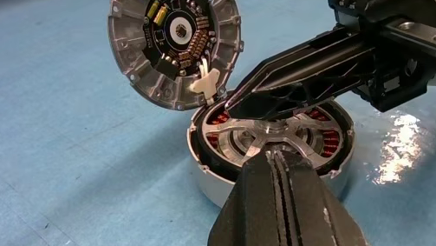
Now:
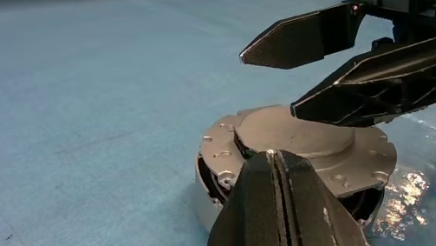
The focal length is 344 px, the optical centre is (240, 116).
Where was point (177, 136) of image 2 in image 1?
[174, 114]
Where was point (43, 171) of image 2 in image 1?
[62, 166]
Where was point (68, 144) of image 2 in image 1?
[77, 138]
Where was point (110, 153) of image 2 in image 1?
[117, 140]
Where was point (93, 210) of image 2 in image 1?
[112, 192]
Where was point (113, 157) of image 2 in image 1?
[120, 143]
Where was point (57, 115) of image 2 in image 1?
[62, 112]
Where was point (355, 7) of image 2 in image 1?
moved
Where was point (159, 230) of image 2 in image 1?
[172, 200]
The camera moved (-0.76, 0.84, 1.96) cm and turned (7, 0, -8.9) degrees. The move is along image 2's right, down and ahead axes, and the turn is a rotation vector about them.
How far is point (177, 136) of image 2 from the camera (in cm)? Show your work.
Same point in image 1: (174, 114)
Lens distortion: small
Without the rotation = (174, 114) rotated by (-7, 0, 8.9) degrees = (172, 146)
Parallax in y = 146 − 136 = 10 px
Pixels from centre = 146 − 116 = 30 px
Depth = (focal length × move down − pixels from centre × move ahead) ÷ parallax = (344 × 0.84 − 30 × 1.96) ÷ 10 = (288.96 − 58.8) ÷ 10 = 230.16 ÷ 10 = 23.0 cm
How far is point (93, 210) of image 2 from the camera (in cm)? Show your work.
Same point in image 1: (112, 192)
Lens distortion: small
Without the rotation = (112, 192) rotated by (-7, 0, 8.9) degrees = (94, 216)
Parallax in y = 216 − 210 = 6 px, too small to triangulate
Estimated depth ≈ 17.1 cm
